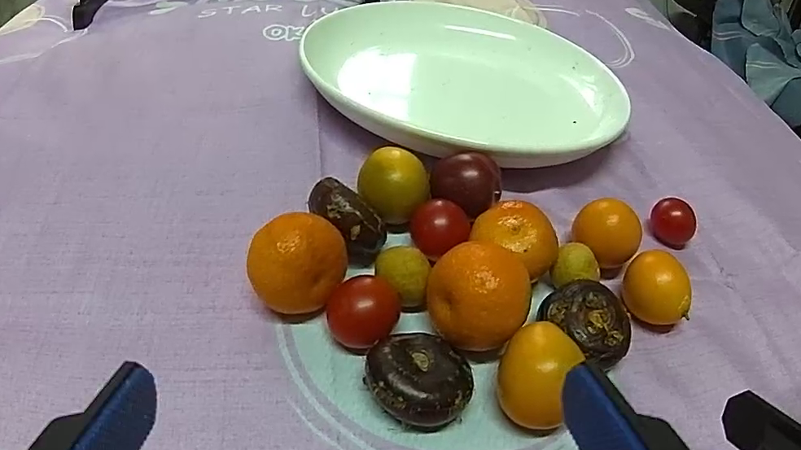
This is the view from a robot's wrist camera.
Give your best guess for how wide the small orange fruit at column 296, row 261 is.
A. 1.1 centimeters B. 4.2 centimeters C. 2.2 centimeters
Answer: B
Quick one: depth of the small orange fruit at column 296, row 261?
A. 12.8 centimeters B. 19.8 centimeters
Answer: B
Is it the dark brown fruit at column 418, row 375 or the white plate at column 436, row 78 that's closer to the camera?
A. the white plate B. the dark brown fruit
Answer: B
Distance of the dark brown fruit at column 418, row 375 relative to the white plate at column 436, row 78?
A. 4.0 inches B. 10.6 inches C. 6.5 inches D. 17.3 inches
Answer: B
